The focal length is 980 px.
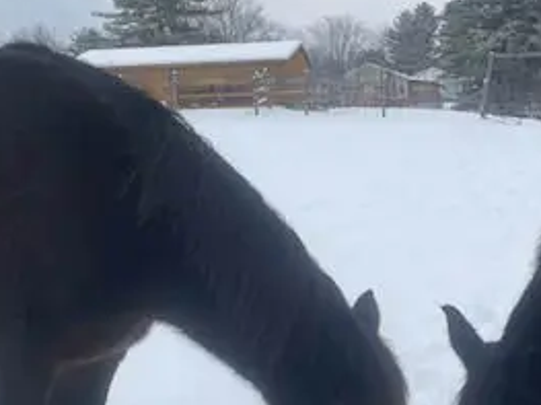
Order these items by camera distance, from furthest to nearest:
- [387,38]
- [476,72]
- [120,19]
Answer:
[387,38]
[120,19]
[476,72]

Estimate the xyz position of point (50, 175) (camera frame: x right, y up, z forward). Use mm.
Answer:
(-755, 90, 3449)

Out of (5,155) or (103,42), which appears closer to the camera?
(5,155)

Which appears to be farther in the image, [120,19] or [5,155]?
[120,19]

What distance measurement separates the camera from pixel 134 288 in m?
3.54

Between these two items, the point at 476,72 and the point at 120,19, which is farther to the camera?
the point at 120,19

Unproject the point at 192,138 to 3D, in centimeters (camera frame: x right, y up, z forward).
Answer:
(-29, 23, 367)

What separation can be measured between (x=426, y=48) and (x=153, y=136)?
6803cm

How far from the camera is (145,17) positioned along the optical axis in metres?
45.9

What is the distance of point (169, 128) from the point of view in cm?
364

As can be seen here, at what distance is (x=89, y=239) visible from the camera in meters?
3.45

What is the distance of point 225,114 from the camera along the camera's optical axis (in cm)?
2744

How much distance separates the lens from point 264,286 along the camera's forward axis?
3444 millimetres

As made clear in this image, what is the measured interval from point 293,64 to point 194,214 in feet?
120

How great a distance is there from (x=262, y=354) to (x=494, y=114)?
2791 cm

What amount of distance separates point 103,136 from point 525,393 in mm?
1708

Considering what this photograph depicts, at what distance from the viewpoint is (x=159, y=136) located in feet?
11.8

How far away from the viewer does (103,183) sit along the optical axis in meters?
3.49

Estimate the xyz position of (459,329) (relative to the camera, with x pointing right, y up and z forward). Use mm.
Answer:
(613, -413, 3128)

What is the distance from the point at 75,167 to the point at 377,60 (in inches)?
2950

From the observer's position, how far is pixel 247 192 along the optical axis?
363 cm

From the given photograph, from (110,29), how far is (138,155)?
44.4 meters

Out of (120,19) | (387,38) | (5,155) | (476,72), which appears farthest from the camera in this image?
(387,38)
